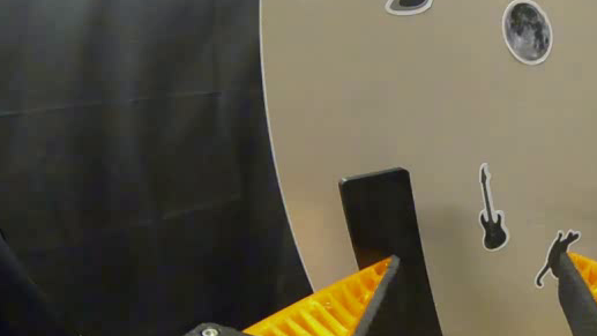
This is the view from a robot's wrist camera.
The distance between the camera and the point at (435, 71) comes out to 16 centimetres.
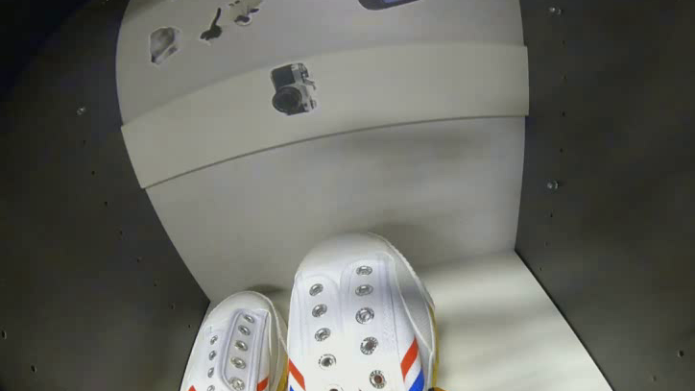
The distance between the camera and the shoe cabinet at (663, 190) comes out to 9 centimetres.
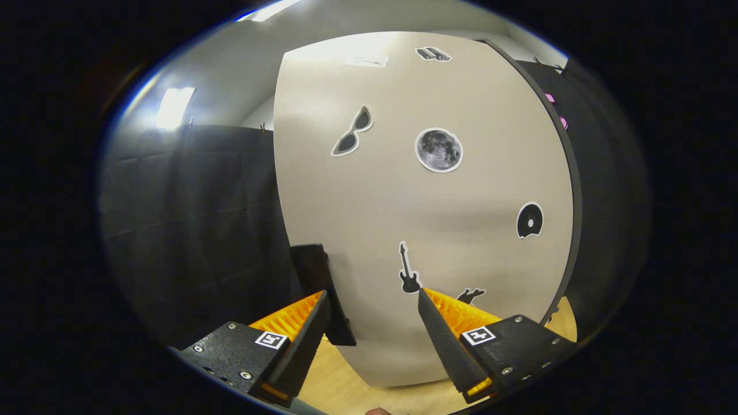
The distance between the camera and the point at (278, 316) comes out to 10 centimetres.
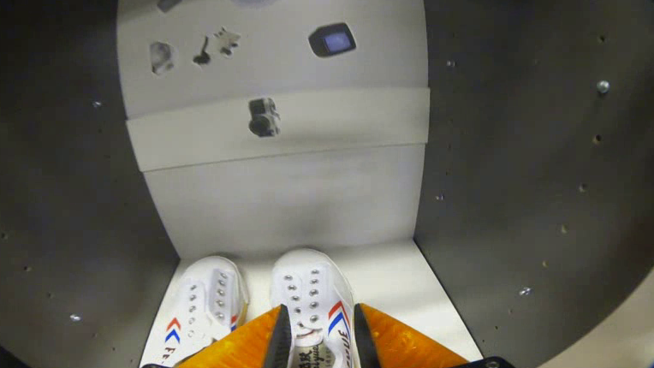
The distance between the camera and the open shoe cabinet at (520, 157) comes out to 16 centimetres.
